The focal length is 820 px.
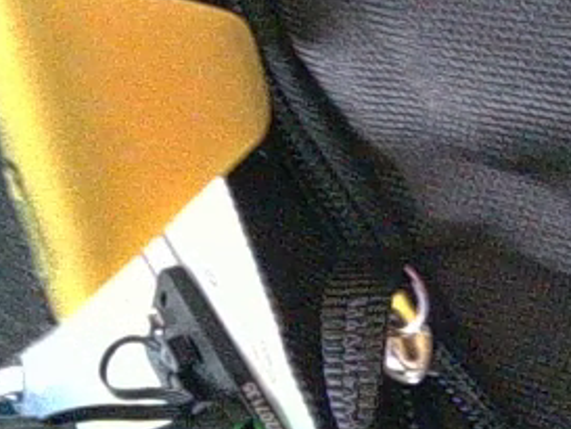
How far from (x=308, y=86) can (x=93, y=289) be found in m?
0.051

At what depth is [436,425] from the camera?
105 millimetres

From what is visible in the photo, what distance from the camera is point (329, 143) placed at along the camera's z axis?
0.378 feet

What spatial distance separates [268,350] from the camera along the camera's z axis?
1.148 feet

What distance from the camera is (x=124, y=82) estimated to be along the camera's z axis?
82 millimetres

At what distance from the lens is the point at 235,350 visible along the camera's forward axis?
14.92 inches

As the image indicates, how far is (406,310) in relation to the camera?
0.348ft

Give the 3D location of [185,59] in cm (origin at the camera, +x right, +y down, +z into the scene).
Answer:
(-1.1, -1.7, 9.0)

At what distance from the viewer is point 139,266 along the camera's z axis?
1.509 ft

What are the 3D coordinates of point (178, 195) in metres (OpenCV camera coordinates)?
(-0.011, -0.002, 0.089)

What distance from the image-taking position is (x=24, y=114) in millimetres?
74

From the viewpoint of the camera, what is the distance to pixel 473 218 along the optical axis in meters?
0.107

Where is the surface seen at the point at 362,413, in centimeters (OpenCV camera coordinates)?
(0.9, 2.2, 9.1)

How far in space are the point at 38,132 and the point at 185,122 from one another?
0.062 feet
